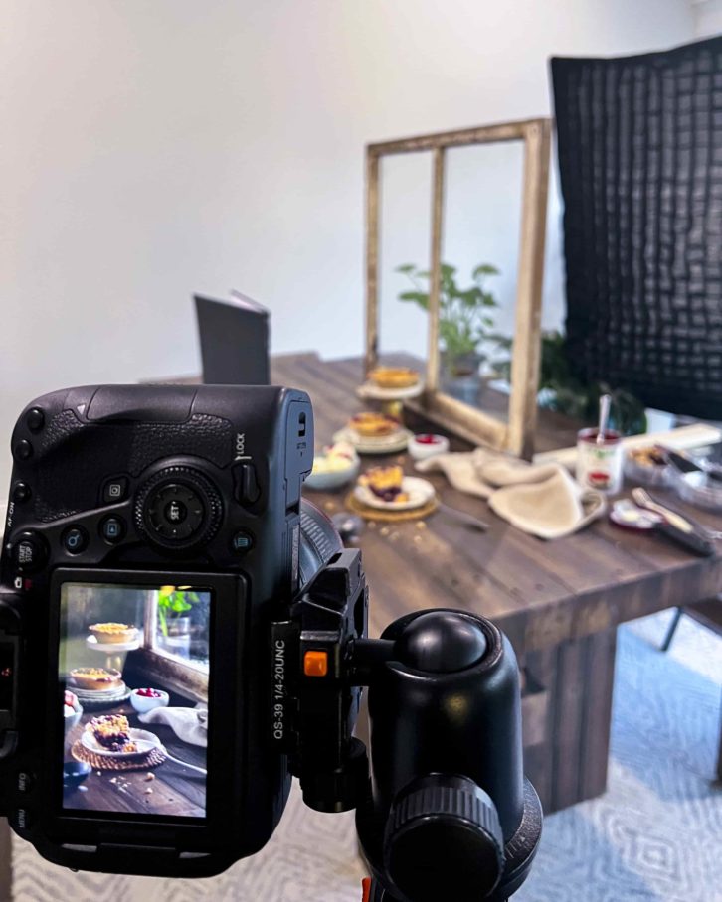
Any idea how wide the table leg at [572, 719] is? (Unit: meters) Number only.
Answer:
0.14
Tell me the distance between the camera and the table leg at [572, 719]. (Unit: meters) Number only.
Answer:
2.72
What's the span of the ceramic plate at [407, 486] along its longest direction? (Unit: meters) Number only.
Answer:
0.16
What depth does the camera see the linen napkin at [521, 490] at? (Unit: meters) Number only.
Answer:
2.58
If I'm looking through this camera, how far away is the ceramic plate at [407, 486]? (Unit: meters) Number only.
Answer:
2.65
